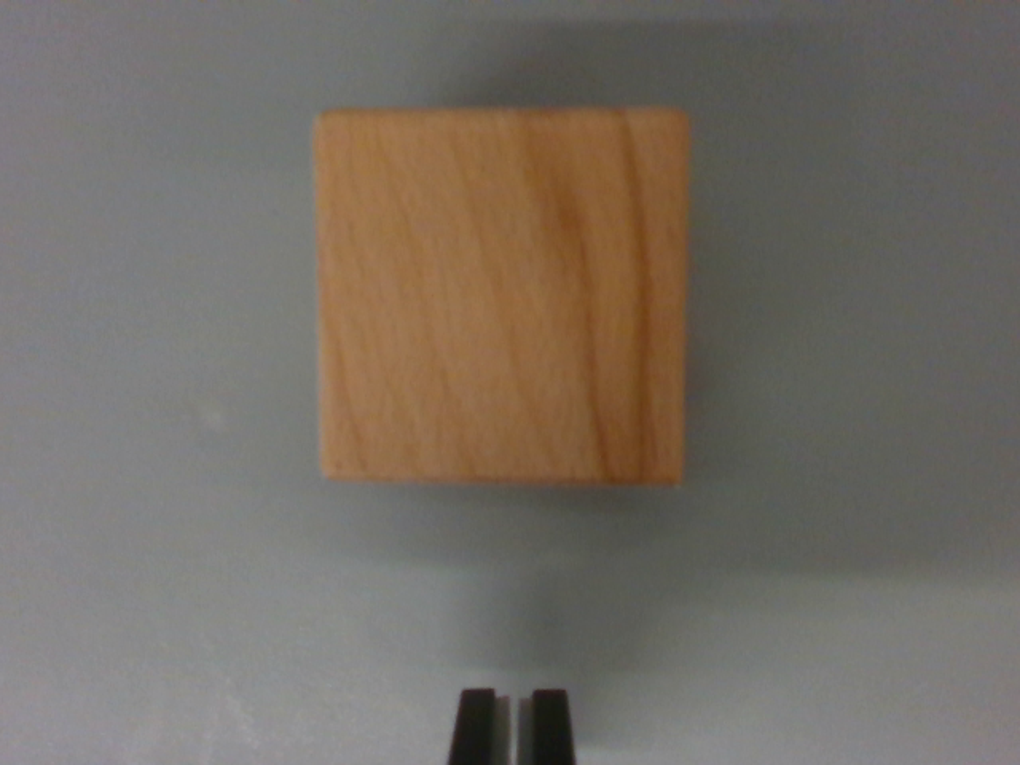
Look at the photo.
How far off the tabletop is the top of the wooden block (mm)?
44 millimeters.
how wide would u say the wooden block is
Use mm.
43 millimeters.
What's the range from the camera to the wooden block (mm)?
114 millimeters.
